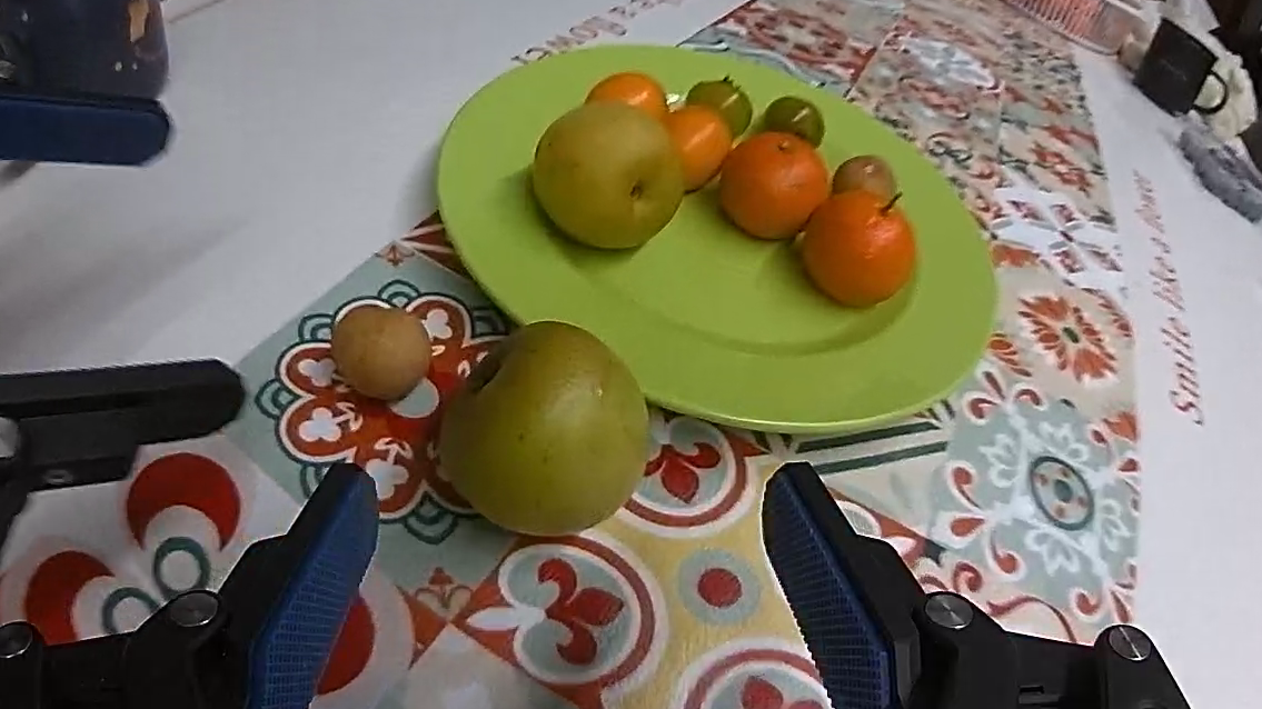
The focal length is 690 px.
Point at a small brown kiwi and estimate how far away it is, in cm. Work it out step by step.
Position in the image: (378, 353)
Edges: (366, 396), (393, 306)
Size in pixels = √((393 − 366)² + (396 − 306)²) = 94 px
Actual size ≈ 2.6 cm
Distance from the camera = focal length × actual size ÷ size in pixels = 690 × 2.6 ÷ 94 = 19.1 cm
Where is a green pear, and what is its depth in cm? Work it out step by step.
Position in the image: (608, 176)
Edges: (535, 151), (682, 197)
Size in pixels = √((682 − 535)² + (197 − 151)²) = 154 px
Actual size ≈ 5.0 cm
Distance from the camera = focal length × actual size ÷ size in pixels = 690 × 5.0 ÷ 154 = 22.4 cm
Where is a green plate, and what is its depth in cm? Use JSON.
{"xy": [917, 322], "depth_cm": 21.7}
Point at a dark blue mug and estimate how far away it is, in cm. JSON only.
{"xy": [78, 15], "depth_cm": 22.2}
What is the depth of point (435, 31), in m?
0.360
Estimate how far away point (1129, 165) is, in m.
0.394
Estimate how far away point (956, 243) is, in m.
0.246
